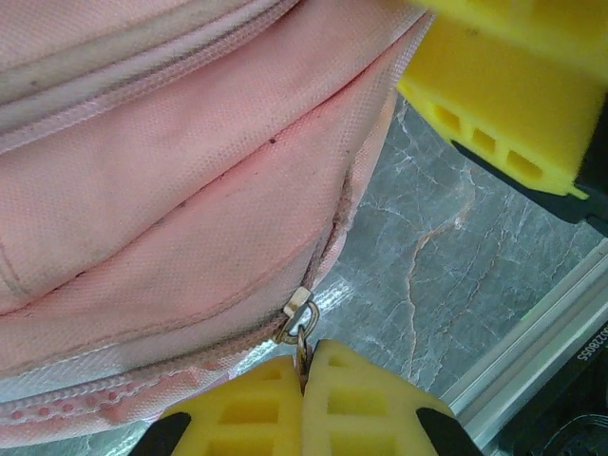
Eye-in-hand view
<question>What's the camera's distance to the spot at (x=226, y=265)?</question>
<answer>10.3 centimeters</answer>
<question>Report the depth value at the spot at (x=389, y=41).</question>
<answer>9.6 centimeters</answer>
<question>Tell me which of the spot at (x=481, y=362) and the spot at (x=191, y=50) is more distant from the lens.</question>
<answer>the spot at (x=481, y=362)</answer>
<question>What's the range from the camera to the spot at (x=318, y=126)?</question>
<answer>10.8 centimeters</answer>
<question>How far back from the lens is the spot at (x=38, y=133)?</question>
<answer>9.9 centimeters</answer>
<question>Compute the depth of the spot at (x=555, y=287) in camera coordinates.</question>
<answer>22.9 centimeters</answer>
